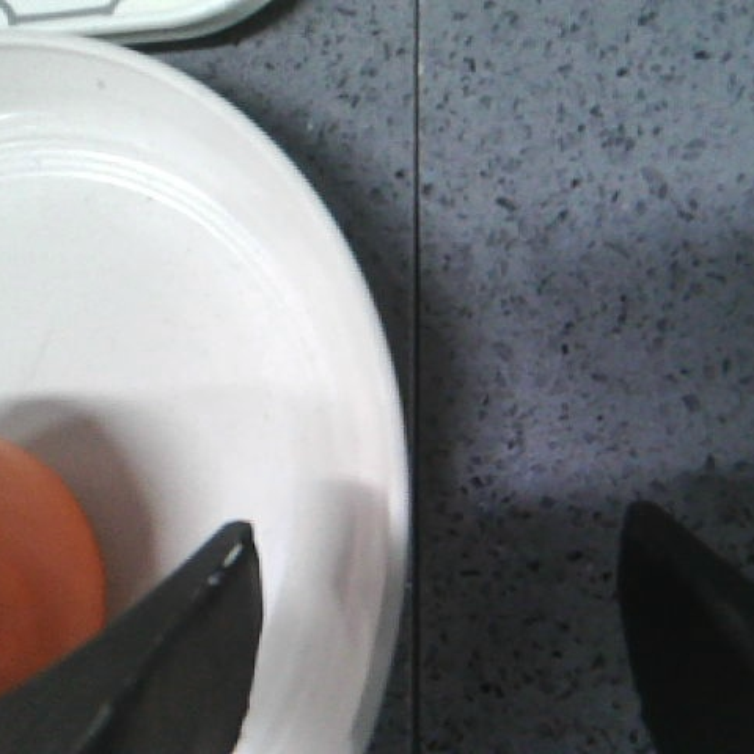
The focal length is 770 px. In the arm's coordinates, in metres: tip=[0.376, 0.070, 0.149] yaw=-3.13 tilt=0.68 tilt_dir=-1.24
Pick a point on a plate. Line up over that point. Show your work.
Plate: pixel (172, 236)
Going straight down, the gripper lands at: (492, 572)
Offset right in the picture ≈ -0.064 m
Offset up in the picture ≈ 0.070 m
Picture right, in the arm's axes = (cos(yaw), sin(yaw)) = (cos(-3.13), sin(-3.13)) = (-1.000, -0.012)
Picture up, in the arm's axes = (-sin(yaw), cos(yaw)) = (0.012, -1.000)
Move = offset right × picture right + offset up × picture up = -0.064 × (-1.000, -0.012) + 0.070 × (0.012, -1.000) = (0.065, -0.069) m
New position = tip + move = (0.376, 0.070) + (0.065, -0.069) = (0.441, 0.001) m
Distance to move = √(0.065² + (-0.069)²) = 0.095 m
Lined up before the move (within 0.02 m)? 0.095 ≥ 0.02, so no
